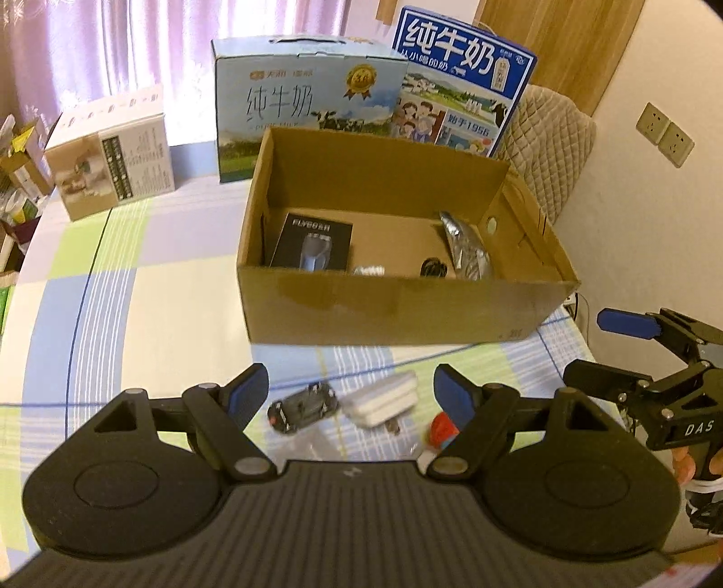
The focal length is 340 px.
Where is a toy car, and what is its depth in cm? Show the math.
Position in the image: (302, 406)
Endpoints: (295, 392), (310, 425)
Apparent span = √((310 − 295)² + (425 − 392)²) = 36 px
True span ≈ 3.3 cm
Distance = focal length × true span ÷ apparent span = 340 × 3.3 ÷ 36 = 31.2 cm
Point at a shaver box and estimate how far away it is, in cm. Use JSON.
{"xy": [312, 241], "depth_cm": 37.0}
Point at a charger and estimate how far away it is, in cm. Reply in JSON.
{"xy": [383, 398], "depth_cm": 26.7}
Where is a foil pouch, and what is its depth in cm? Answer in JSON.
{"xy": [468, 248], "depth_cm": 41.7}
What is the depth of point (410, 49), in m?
0.436
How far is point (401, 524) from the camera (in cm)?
4.5
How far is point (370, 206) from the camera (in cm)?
47.1
